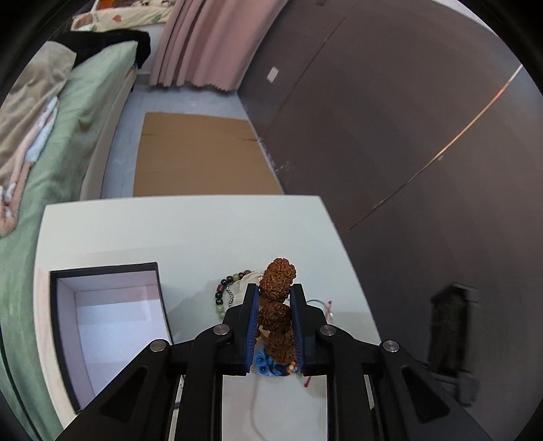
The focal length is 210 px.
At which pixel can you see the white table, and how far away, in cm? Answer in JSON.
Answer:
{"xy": [170, 234], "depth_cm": 22.0}

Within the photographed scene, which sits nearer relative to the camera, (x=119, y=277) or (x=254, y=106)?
(x=119, y=277)

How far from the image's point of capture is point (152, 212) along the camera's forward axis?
22.2 centimetres

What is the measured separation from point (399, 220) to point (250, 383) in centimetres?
59.1

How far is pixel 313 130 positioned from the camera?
2.661 feet

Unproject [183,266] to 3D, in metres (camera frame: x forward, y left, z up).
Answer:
(0.211, 0.097, -0.033)

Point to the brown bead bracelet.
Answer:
(277, 305)

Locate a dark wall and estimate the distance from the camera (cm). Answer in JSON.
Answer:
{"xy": [407, 136], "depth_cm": 48.3}

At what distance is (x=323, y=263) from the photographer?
29.9cm

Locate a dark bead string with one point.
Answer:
(219, 295)

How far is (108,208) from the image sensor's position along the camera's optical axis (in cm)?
19.3

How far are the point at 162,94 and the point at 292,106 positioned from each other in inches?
36.42

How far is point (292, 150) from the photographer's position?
0.945 m

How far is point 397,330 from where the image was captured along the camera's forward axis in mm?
559

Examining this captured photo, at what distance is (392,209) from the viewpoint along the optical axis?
572 mm

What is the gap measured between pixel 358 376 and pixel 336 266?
0.867ft

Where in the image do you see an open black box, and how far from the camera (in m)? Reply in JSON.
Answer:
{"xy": [105, 319], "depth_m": 0.142}

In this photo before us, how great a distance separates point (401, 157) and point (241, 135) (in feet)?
3.035

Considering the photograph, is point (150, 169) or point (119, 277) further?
point (150, 169)

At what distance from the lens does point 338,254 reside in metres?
0.320

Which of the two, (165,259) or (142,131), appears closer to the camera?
(165,259)

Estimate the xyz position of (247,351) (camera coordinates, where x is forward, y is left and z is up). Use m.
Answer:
(0.070, 0.010, -0.044)
